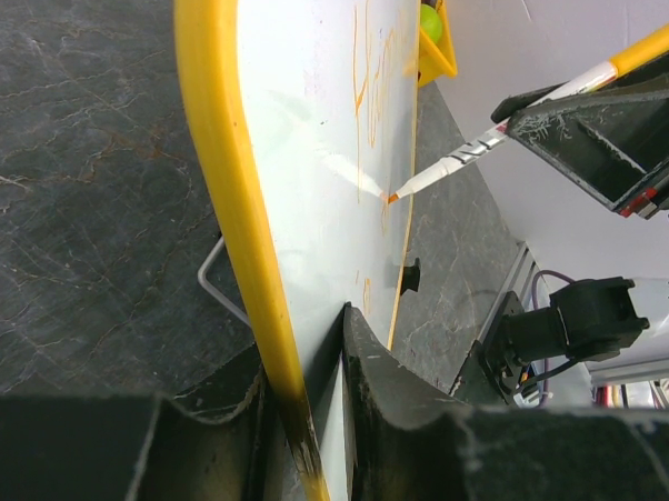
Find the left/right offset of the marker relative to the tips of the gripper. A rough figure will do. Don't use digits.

Right: fifteen centimetres

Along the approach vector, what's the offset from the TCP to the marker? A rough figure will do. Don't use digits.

Thirteen centimetres

